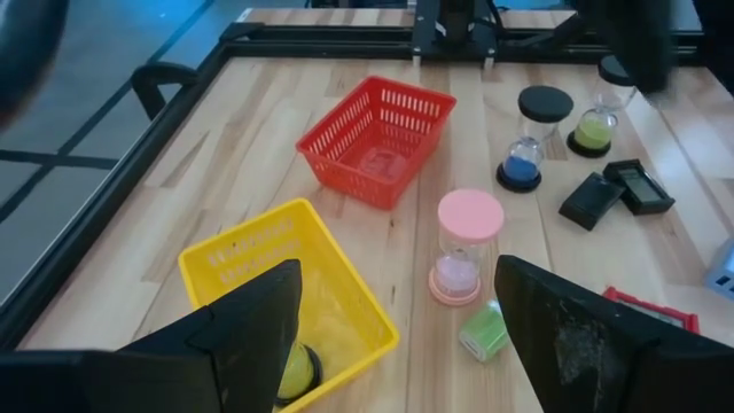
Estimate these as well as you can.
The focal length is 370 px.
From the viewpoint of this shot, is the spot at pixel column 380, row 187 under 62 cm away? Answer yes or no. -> yes
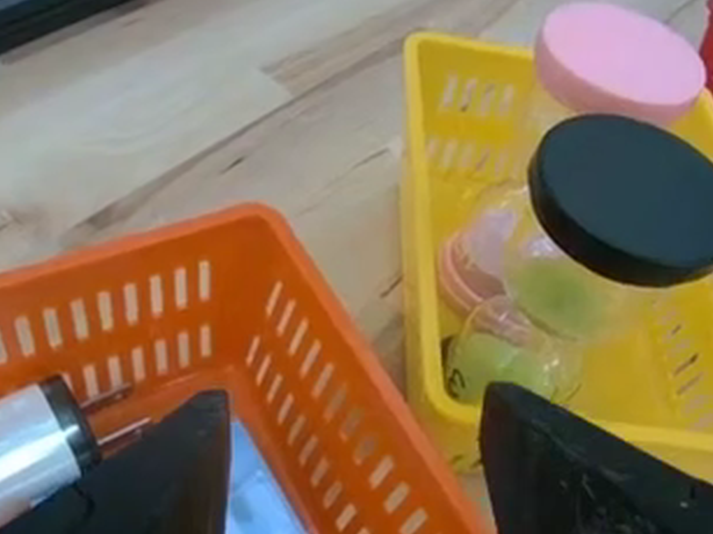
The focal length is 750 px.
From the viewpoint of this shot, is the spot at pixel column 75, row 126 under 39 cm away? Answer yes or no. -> yes
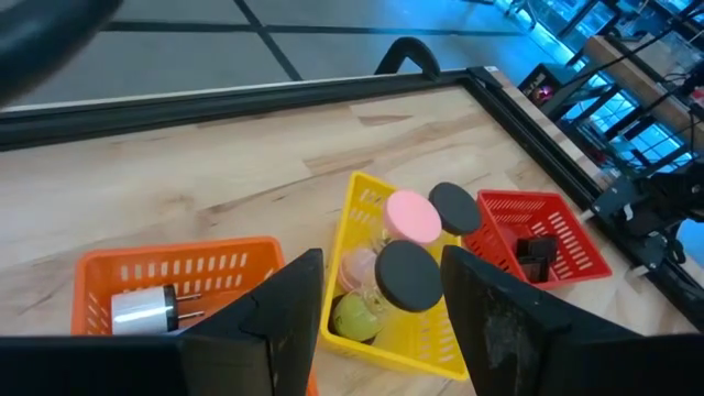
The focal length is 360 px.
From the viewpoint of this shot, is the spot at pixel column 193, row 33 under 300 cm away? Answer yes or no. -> yes
